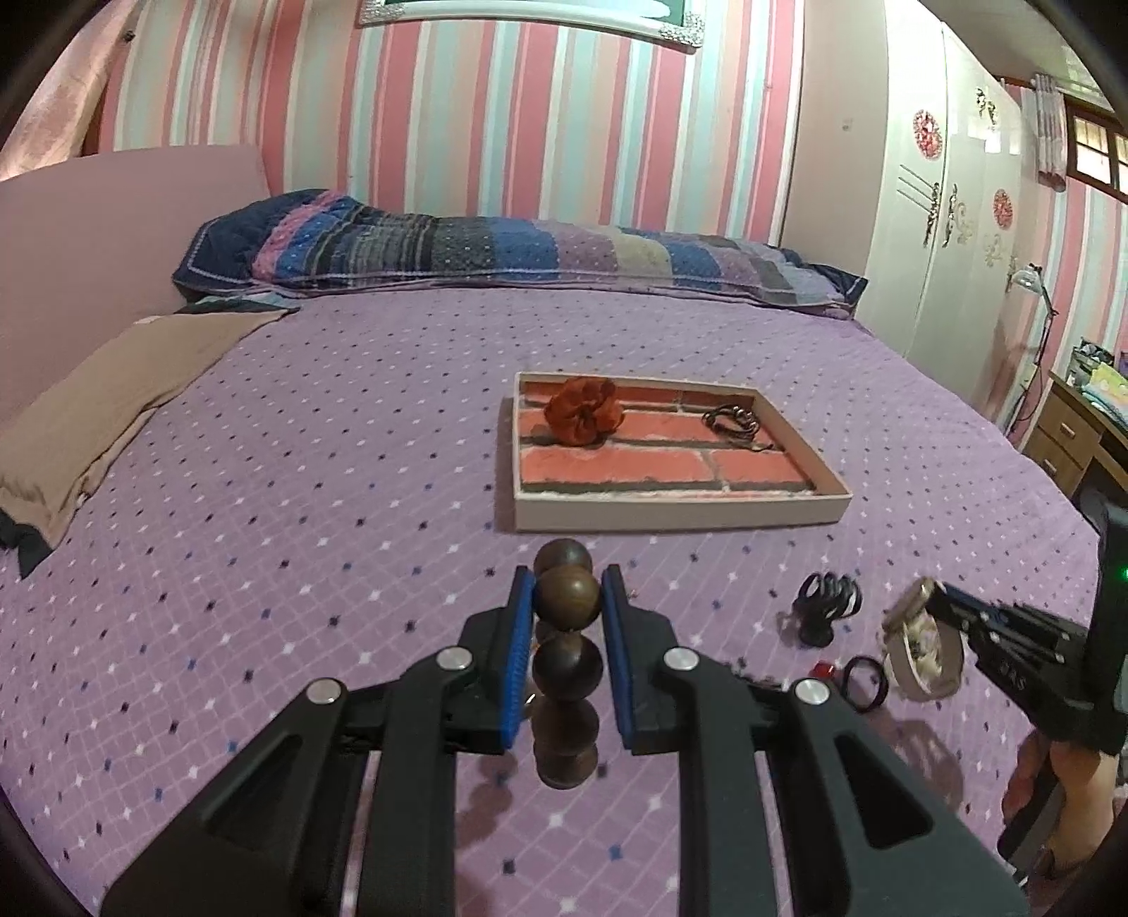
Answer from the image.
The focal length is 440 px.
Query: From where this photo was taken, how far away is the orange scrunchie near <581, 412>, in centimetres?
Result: About 45.0 centimetres
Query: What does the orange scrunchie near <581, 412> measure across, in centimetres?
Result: About 7.7 centimetres
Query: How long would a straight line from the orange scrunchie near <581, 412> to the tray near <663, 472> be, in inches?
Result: About 4.1 inches
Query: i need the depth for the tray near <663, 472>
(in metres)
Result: About 0.438 metres
